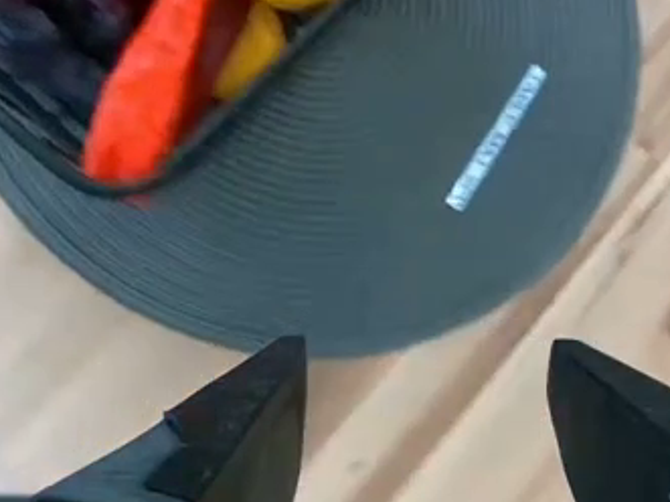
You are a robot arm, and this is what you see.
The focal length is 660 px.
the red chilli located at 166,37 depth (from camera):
23 centimeters.
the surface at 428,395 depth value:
32 centimeters.
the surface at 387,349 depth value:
32 centimeters.
